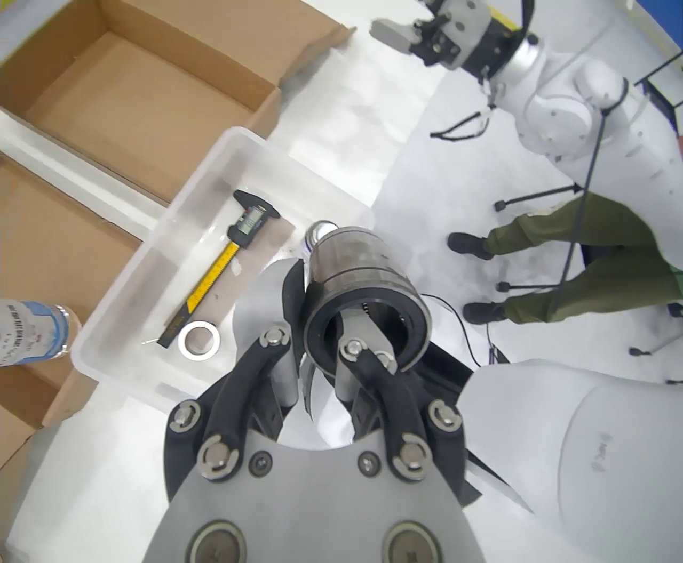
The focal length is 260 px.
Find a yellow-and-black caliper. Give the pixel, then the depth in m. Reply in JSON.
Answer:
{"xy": [224, 262], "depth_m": 0.344}

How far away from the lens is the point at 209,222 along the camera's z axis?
0.35m

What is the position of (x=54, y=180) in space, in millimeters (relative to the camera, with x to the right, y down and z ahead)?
(-364, -141, 316)

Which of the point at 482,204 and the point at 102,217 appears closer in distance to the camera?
the point at 102,217

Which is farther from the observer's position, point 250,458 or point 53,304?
point 53,304

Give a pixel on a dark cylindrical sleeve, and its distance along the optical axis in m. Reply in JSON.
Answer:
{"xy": [363, 278], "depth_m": 0.108}

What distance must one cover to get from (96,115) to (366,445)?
0.52m

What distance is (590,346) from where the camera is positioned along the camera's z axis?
1395mm

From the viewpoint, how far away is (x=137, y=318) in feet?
0.99

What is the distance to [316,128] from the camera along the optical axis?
1.362ft

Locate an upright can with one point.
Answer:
(319,233)

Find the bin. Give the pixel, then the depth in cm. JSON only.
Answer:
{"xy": [235, 134], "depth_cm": 28.1}

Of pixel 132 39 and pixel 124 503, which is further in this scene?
pixel 132 39

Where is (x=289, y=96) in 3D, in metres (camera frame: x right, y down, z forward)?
(-0.056, -0.311, 0.411)

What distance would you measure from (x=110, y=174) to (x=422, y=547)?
18.42 inches

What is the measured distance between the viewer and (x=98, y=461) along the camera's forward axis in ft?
0.94

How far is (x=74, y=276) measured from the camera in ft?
1.01

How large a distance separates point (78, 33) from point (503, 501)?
93.0cm

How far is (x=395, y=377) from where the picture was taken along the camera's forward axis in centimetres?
8.3

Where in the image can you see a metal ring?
[198,341]

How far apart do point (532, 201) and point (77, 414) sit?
2.06 m

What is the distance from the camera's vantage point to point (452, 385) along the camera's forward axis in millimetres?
803
